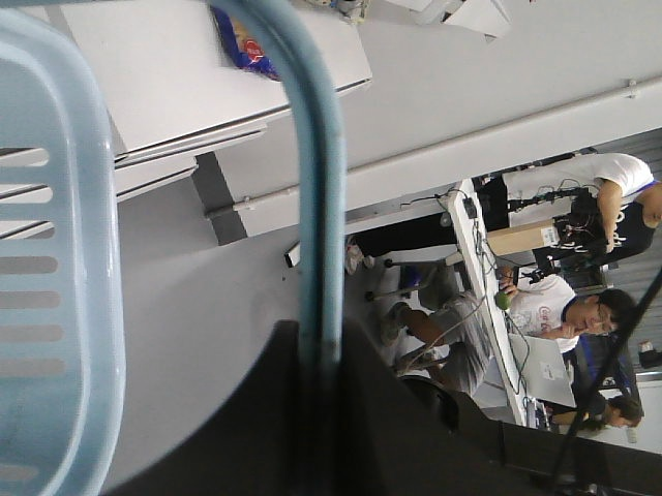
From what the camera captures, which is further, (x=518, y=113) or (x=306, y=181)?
(x=518, y=113)

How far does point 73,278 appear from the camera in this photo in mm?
247

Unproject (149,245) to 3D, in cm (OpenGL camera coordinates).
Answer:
(-47.1, -5.5, -141.2)

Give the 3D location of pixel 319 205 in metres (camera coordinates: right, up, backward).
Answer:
(0.000, 0.004, -0.103)

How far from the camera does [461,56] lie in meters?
1.229

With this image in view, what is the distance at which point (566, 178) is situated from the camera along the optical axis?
2035mm

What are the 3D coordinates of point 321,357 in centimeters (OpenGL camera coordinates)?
(0.0, -2.6, -10.1)

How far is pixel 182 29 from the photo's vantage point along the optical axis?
22.61 inches

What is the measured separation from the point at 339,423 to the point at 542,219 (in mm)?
2204

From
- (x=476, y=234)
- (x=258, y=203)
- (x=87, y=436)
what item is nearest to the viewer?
(x=87, y=436)

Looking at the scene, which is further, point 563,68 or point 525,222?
point 525,222

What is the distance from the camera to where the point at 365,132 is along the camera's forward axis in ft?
4.515

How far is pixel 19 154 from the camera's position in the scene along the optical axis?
237mm

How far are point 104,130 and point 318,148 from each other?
0.179m

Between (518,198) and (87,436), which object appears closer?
(87,436)

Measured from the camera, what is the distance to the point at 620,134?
1.205m

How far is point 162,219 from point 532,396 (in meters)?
1.611

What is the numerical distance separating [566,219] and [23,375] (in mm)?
2142

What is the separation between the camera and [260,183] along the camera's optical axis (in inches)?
61.88

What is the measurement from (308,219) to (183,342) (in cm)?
144.3

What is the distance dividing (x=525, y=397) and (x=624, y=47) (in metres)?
1.457

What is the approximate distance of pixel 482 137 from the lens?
128.7 cm

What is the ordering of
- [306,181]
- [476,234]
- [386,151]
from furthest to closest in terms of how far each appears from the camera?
[476,234] → [386,151] → [306,181]
